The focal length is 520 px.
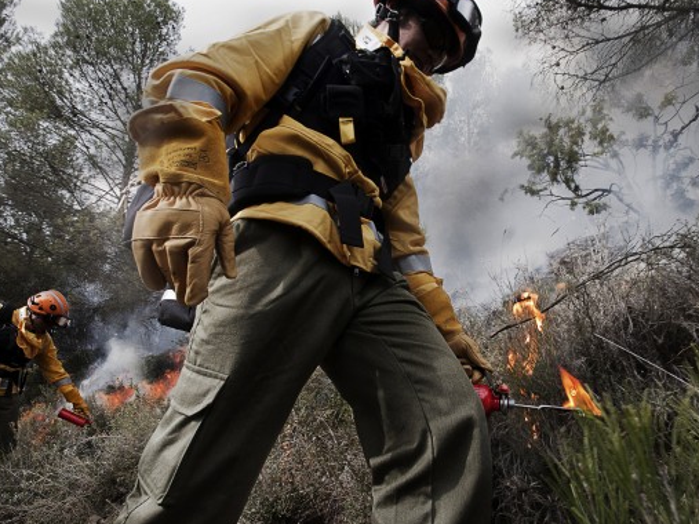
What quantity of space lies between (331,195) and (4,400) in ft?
18.0

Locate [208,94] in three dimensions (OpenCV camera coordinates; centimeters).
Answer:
(-36, -43, 136)

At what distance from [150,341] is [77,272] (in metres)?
2.29

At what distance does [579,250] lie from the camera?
325cm

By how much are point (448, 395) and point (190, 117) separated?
3.21ft

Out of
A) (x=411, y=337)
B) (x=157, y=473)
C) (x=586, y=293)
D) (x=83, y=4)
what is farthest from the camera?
(x=83, y=4)

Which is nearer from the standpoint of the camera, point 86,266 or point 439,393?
point 439,393

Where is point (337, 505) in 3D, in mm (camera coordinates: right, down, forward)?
(-57, 1176, 2487)

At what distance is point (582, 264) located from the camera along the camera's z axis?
315 cm

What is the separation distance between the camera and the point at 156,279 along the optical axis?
133 cm

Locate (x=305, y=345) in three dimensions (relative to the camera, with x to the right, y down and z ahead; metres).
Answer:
(-0.12, 0.23, 1.41)

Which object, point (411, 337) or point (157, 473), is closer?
point (157, 473)

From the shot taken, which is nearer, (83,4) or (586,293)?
(586,293)

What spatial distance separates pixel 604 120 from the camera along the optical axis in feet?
13.7

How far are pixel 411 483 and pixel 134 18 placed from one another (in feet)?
34.8

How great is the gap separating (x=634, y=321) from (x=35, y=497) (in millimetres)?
4493

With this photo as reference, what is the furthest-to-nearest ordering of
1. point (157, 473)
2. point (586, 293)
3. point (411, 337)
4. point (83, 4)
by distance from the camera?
1. point (83, 4)
2. point (586, 293)
3. point (411, 337)
4. point (157, 473)

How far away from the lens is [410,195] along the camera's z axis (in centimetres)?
202

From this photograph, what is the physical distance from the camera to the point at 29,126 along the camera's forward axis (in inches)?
389

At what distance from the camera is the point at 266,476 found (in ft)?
9.00

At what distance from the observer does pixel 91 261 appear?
32.6 ft

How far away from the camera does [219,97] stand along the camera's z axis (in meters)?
1.39

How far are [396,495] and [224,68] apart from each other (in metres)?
1.25
